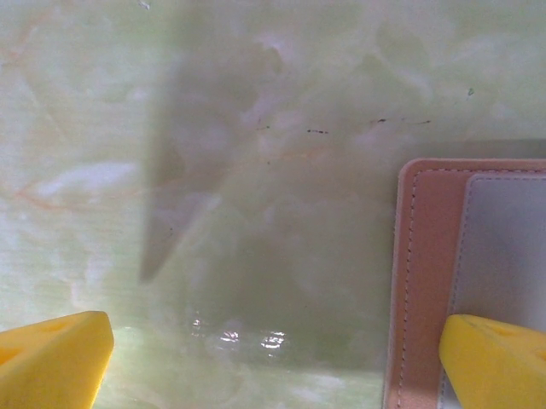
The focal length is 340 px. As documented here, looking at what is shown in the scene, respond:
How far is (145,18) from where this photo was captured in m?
0.09

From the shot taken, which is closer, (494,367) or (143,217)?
(494,367)

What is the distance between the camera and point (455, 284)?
0.09 m

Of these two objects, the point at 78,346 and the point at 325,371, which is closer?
the point at 78,346

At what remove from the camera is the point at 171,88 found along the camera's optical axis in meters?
0.09

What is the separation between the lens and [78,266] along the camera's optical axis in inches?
3.91

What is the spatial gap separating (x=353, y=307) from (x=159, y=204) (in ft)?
0.21

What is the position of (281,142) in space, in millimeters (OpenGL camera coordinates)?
(2, 17, -91)

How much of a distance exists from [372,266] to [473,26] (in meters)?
0.07

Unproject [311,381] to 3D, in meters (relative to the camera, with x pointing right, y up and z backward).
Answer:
(0.012, -0.053, -0.100)

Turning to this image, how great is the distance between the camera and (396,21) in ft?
0.28

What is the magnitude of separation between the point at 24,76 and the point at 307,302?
102mm

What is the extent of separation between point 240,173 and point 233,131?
0.038 ft

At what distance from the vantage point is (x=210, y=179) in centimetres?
9.3

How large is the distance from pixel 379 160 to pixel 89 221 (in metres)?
0.08

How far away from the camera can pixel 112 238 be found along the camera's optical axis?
3.83 inches

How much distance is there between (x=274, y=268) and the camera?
96 mm

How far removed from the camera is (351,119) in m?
0.09

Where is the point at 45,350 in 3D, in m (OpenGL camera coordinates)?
(-0.046, -0.029, -0.067)

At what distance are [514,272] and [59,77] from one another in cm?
13.6
